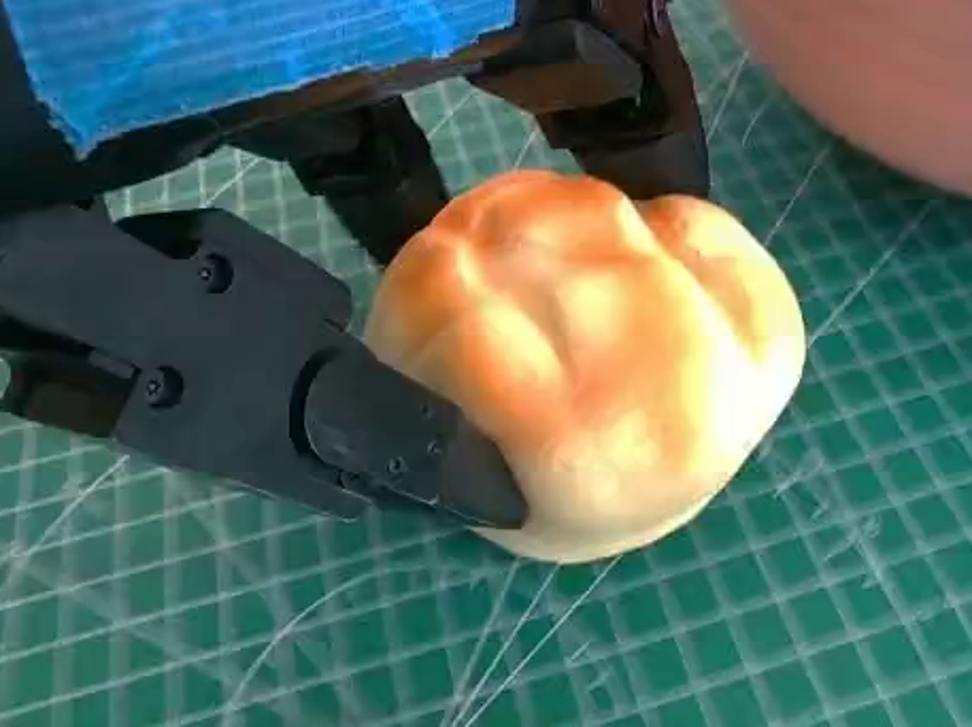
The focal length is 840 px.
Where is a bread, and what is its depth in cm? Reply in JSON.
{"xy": [615, 336], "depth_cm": 12.8}
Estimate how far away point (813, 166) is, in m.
0.21
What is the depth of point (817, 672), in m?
0.14
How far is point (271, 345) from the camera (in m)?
0.09
